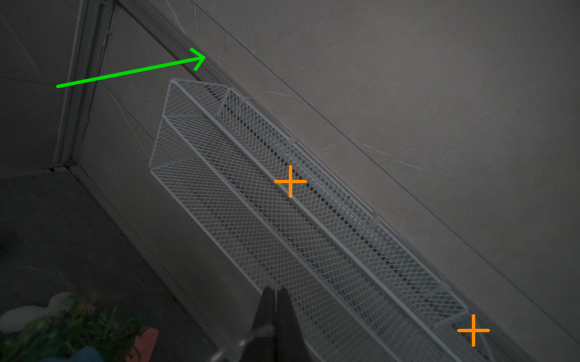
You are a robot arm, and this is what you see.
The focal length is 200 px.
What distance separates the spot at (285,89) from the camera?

about 30.8 cm

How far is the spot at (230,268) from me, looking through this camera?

about 41.8 cm

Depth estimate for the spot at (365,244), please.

about 28.4 cm

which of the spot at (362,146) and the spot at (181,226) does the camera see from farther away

the spot at (181,226)

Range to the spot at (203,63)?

about 32.3 cm

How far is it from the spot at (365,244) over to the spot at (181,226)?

about 37.6 cm

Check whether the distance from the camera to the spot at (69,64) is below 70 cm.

yes

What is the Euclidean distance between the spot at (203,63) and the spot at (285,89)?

about 13.7 cm

